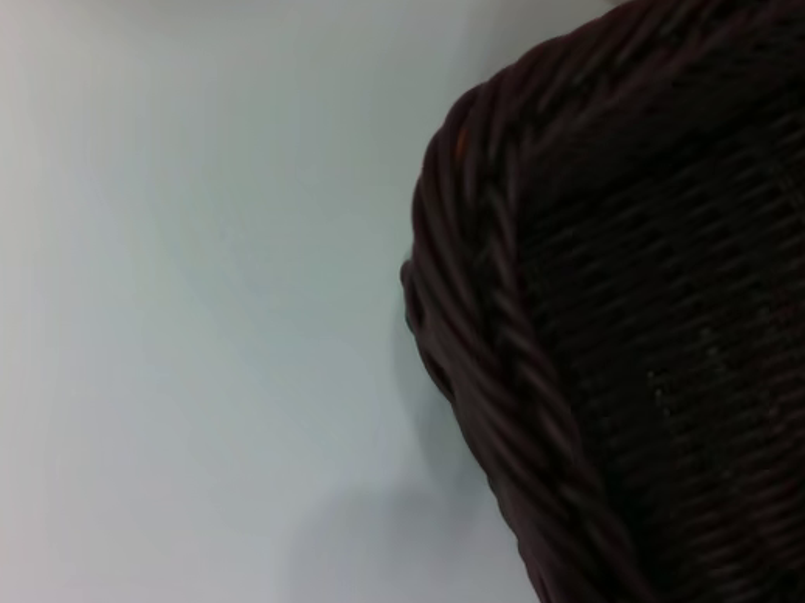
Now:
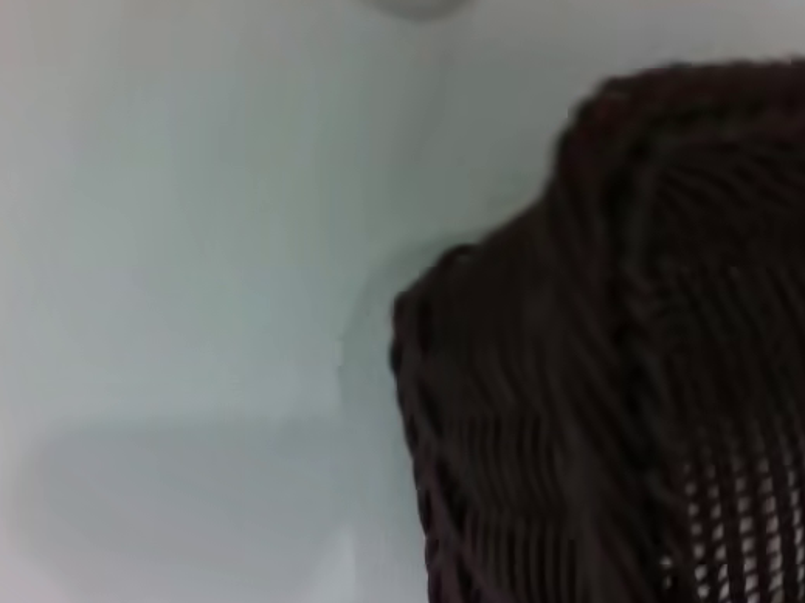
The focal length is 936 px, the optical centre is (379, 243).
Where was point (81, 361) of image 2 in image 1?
[406, 437]
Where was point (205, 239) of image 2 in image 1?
hidden
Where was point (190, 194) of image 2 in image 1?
hidden
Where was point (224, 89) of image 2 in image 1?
hidden
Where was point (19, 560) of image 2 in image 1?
out of view
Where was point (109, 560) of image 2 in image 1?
out of view
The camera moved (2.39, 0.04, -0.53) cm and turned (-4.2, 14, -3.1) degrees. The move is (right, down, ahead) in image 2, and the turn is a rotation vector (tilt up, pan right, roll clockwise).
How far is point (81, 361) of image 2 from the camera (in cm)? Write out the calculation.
Same point in image 1: (406, 437)
Lens distortion: small
Corrected for the turn = (406, 437) rotated by (4.2, -14, 3.1) degrees = (166, 365)
Parallax in x = 166 - 81 = 85 px
Pixels from centre = 166 - 379 = -213 px
Depth = (focal length * move right - pixels from centre * move ahead) / parallax = (936 * 2.39 - (-213) * (-0.53)) / 85 = (2237.04 - 112.89) / 85 = 2124.15 / 85 = 25.0 cm
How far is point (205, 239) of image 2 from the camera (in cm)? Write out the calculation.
Same point in image 1: hidden, so can't triangulate
Depth by eye: about 27.3 cm
